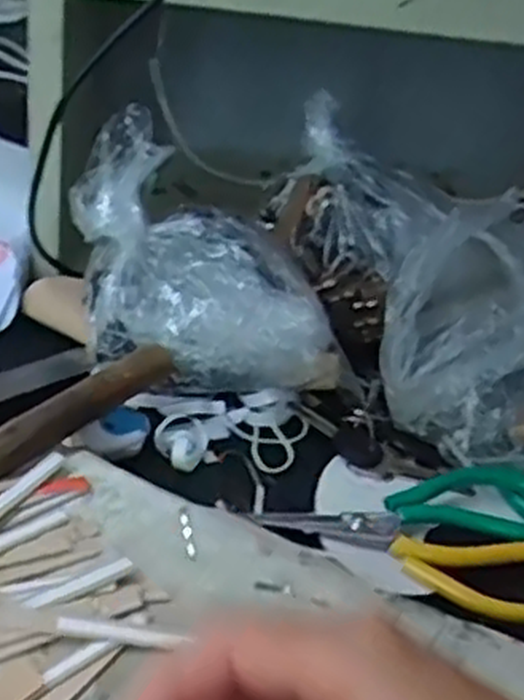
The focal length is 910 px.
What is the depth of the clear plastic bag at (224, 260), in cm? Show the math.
Edge pixels: (98, 134), (350, 388)
Actual size ≈ 21.8 cm
Size in the image = √((350 − 98)² + (388 − 134)²) = 358 px
Distance from the camera = focal length × actual size ÷ size in the image = 910 × 21.8 ÷ 358 = 55.4 cm
